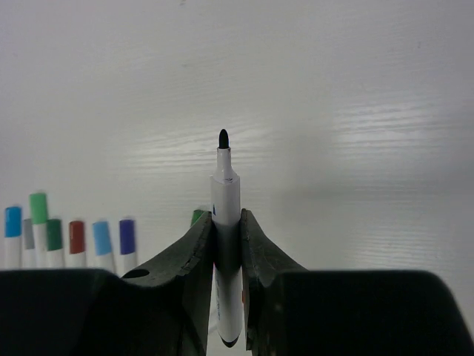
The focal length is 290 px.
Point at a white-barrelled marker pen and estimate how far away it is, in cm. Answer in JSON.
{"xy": [224, 181], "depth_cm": 12.6}
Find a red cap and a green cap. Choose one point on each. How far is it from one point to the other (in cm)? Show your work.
Red cap: at (76, 226), depth: about 28.0 cm
Green cap: at (38, 204), depth: about 29.0 cm
Offset across the image: about 4.8 cm
Depth offset = 29.0 - 28.0 = 1.0 cm
Total distance = sqrt(offset across the image^2 + depth offset^2) = sqrt(4.8^2 + 1.0^2) = 4.9 cm
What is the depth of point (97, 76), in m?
0.26
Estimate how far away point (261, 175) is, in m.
0.23
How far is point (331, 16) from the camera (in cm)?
21.0
